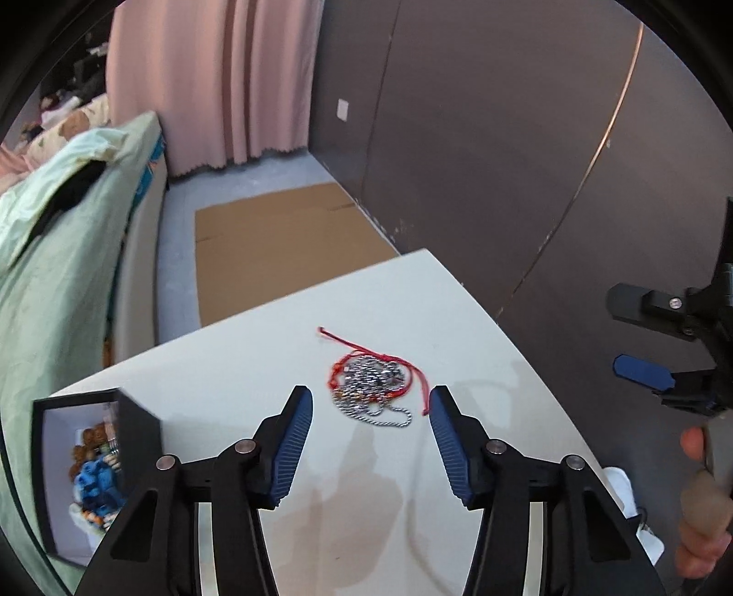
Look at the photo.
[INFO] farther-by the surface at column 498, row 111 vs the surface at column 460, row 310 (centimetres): 18.6
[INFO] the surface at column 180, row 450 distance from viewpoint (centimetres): 14.9
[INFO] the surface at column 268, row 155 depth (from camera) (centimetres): 136.2
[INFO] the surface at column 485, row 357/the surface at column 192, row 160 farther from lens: surface at column 192, row 160
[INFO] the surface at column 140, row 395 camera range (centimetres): 16.3
